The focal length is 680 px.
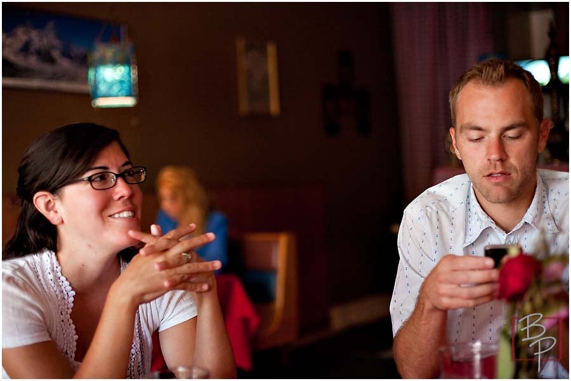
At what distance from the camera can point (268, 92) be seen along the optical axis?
195 inches

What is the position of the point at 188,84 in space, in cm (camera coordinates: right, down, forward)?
(-63, -68, 438)

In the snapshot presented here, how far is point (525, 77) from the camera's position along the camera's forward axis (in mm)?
1239

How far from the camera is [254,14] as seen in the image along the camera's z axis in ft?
16.1

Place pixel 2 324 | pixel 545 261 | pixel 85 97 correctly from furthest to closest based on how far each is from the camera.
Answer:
pixel 85 97, pixel 2 324, pixel 545 261

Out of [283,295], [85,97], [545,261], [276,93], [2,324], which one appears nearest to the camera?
[545,261]

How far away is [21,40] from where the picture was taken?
11.3ft

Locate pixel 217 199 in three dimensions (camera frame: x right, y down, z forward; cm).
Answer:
(-44, 6, 446)

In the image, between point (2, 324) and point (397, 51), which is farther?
point (397, 51)

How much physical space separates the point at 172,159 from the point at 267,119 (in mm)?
987

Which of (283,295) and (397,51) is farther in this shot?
(397,51)

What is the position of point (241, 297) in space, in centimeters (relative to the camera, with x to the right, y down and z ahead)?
(-23, 55, 351)

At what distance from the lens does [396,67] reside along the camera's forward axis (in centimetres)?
599

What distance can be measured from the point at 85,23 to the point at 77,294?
2.71 m

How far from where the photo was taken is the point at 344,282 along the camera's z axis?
18.4 feet

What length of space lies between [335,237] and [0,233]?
4.28 metres

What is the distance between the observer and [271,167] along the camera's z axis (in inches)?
197

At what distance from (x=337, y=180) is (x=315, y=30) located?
120cm

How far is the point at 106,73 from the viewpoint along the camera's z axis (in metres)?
3.12

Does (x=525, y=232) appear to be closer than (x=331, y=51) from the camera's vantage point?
Yes

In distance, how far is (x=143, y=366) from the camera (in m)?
1.40

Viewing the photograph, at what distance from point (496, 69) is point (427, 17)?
354 cm

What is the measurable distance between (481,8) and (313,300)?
8.11ft
